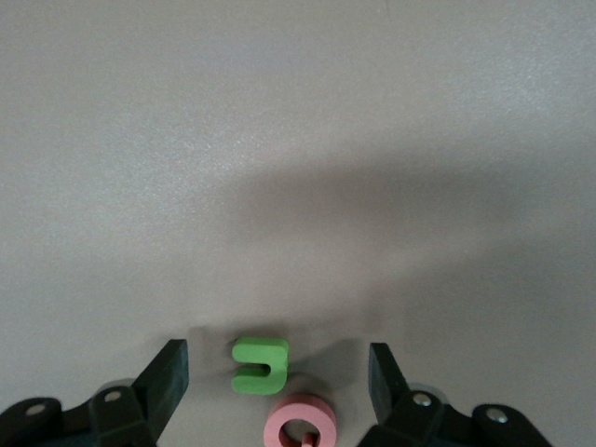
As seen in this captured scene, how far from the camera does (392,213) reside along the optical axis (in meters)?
0.15

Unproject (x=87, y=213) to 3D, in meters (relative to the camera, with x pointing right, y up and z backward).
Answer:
(-0.094, 0.006, -0.158)

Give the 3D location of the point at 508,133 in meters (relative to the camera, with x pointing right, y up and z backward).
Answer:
(0.086, 0.039, -0.148)

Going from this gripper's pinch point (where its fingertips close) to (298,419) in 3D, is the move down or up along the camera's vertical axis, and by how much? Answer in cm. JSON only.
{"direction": "down", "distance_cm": 2.8}

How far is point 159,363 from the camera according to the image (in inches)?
5.14

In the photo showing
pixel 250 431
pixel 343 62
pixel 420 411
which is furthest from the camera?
pixel 250 431

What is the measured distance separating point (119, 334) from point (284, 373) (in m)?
0.08

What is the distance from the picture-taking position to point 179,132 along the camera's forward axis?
5.98 inches

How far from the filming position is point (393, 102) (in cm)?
14.8

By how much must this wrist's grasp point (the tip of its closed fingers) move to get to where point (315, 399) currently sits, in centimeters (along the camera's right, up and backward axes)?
(1.7, -1.7, -0.2)

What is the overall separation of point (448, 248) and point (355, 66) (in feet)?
0.28

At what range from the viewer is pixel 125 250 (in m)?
0.16

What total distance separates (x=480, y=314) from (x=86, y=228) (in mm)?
179

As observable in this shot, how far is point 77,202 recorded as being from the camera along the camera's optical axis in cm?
15.7

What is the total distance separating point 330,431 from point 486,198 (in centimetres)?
12.4

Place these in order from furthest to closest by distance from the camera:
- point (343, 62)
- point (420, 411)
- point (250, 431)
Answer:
point (250, 431) → point (343, 62) → point (420, 411)

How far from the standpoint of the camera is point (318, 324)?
162mm

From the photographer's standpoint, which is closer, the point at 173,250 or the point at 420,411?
the point at 420,411

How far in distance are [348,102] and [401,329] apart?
0.10 metres

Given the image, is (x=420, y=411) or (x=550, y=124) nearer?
(x=420, y=411)

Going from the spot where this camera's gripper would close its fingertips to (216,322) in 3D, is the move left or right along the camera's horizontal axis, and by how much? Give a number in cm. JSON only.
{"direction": "left", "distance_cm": 2.8}

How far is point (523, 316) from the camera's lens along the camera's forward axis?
15.8 cm

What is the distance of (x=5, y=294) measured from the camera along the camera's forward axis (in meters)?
0.16

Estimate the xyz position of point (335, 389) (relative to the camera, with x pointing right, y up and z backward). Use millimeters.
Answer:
(16, -75, -166)

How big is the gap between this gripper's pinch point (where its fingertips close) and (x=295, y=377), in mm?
11

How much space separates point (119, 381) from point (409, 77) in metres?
0.19
